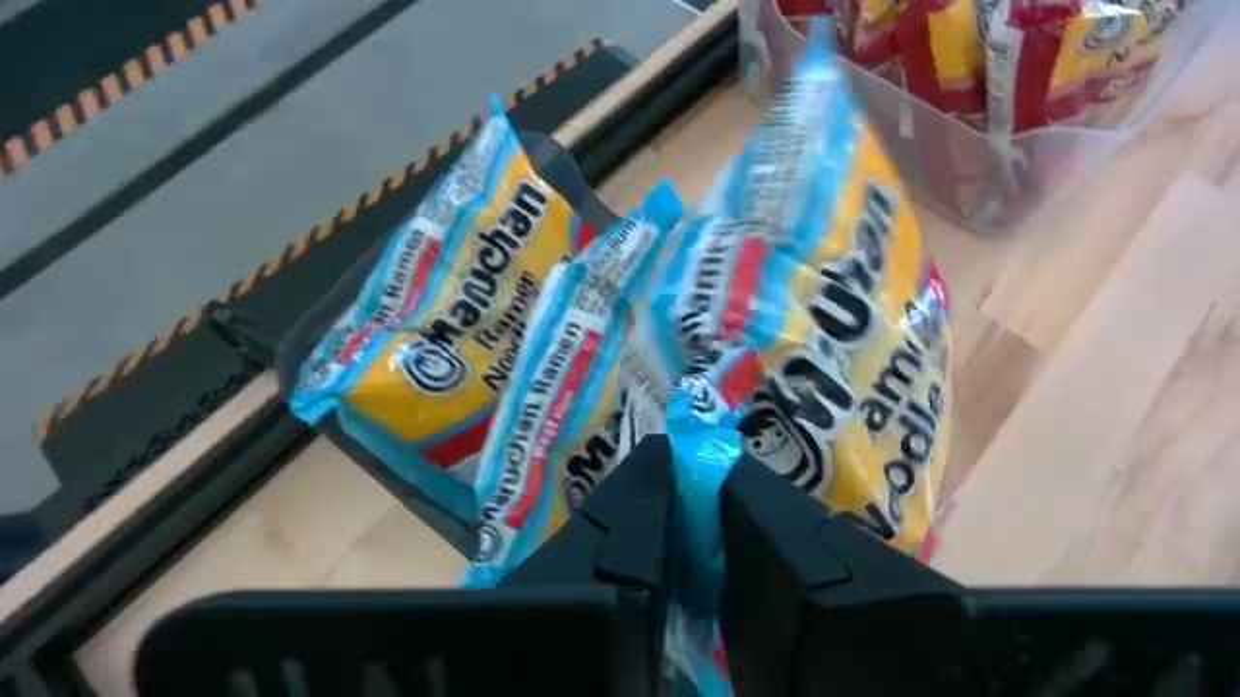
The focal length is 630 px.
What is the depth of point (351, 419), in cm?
19.2
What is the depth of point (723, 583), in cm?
8.4
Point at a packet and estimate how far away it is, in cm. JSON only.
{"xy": [407, 368], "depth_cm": 20.2}
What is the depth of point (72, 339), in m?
1.272
